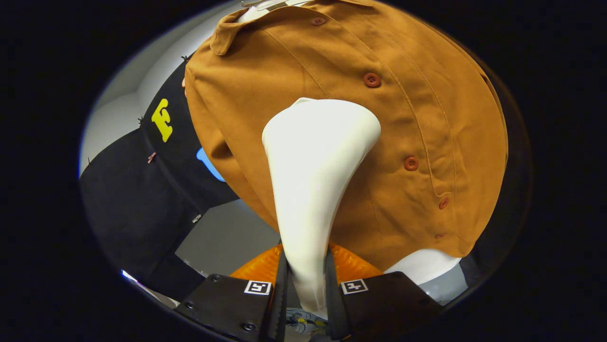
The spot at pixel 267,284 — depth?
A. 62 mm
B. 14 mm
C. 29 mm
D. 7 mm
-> A. 62 mm
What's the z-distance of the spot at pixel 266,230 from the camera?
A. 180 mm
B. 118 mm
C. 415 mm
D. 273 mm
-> D. 273 mm
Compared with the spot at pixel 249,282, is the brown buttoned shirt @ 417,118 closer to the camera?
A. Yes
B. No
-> B. No
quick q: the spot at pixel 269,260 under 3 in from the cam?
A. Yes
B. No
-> B. No
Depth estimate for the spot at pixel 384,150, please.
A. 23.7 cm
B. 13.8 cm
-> B. 13.8 cm
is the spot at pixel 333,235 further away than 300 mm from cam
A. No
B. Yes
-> A. No
